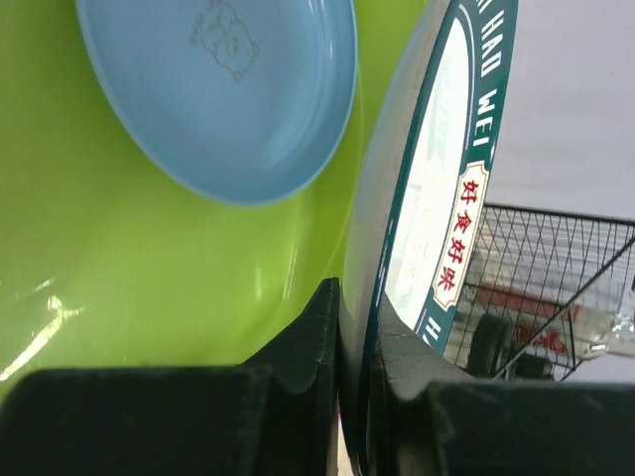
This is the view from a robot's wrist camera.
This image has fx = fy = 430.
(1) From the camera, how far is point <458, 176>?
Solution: Approximately 22.5 centimeters.
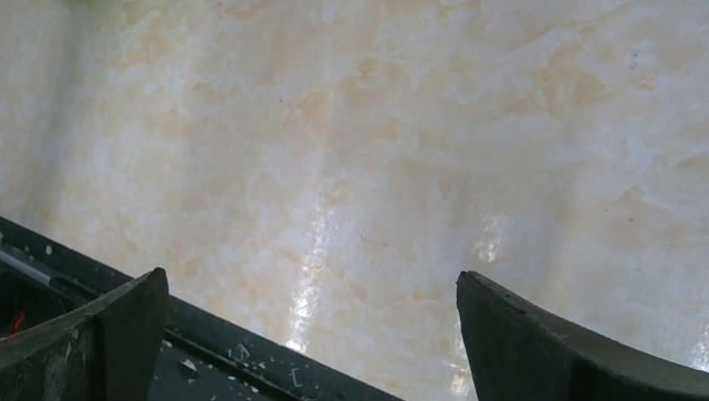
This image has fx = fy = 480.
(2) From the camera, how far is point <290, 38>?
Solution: Approximately 36.7 centimeters.
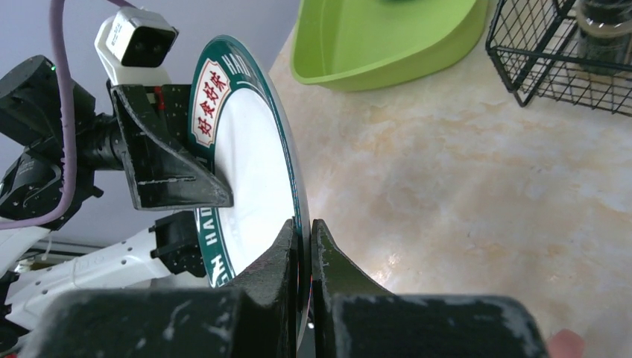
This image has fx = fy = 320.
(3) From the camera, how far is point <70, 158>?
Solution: Approximately 28.6 centimeters.
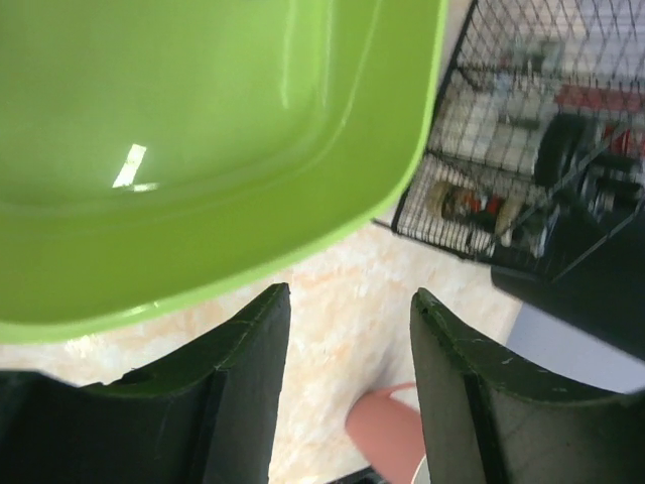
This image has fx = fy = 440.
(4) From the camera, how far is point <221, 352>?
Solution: Approximately 9.0 centimeters.
